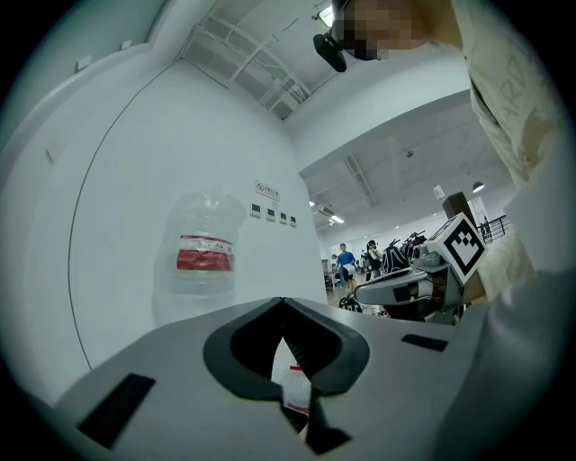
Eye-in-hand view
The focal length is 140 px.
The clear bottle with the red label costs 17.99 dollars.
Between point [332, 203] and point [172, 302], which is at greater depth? point [332, 203]
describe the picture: A fisheye wrist view past a dark gripper shows a clear plastic bottle against a white wall, with a person leaning in at the right and a busy open room behind.
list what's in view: A clear plastic bottle with a red label, a dark gripper, a cube with a black and white marker, a white wall with small panels, and people in the background.
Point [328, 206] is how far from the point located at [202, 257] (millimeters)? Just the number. 5223
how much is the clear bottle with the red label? It costs 17.99 dollars.
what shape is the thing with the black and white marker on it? It's shaped like a cube.
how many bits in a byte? Eight bits
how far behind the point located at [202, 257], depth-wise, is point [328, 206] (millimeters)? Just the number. 4763
